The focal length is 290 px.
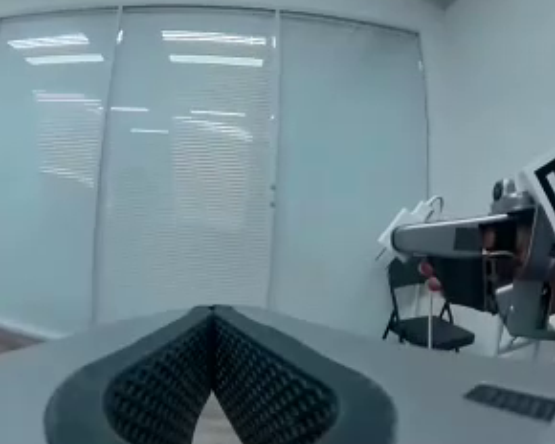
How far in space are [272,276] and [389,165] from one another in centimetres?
106.0

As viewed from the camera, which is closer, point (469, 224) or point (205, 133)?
point (469, 224)

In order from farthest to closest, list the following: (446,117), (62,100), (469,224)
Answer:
(446,117), (62,100), (469,224)

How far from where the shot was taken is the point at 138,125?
1574 millimetres

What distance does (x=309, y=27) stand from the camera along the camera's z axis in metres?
1.740

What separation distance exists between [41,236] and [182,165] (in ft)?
3.571

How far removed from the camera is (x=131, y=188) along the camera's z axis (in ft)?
5.277

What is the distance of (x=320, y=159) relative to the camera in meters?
1.835

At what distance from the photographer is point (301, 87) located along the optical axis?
1766 mm

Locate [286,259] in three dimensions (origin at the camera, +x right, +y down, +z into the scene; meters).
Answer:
(0.056, 0.233, 1.850)

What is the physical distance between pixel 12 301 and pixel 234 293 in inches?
62.46

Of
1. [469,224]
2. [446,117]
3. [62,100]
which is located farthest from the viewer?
[446,117]

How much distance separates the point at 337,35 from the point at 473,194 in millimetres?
1443

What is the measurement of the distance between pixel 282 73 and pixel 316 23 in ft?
1.590

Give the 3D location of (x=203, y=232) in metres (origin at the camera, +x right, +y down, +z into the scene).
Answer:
(-0.441, 0.072, 1.724)

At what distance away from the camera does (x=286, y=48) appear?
172.0cm

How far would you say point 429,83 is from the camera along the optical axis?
1.944 meters

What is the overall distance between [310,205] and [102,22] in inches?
75.60

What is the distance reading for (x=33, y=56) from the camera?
134.8 centimetres

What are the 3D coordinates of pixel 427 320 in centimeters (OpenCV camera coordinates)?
(97.4, 64.8, 185.3)

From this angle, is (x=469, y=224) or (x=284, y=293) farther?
(x=284, y=293)

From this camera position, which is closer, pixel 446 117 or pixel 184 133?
pixel 184 133

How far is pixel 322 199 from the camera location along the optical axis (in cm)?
186.1
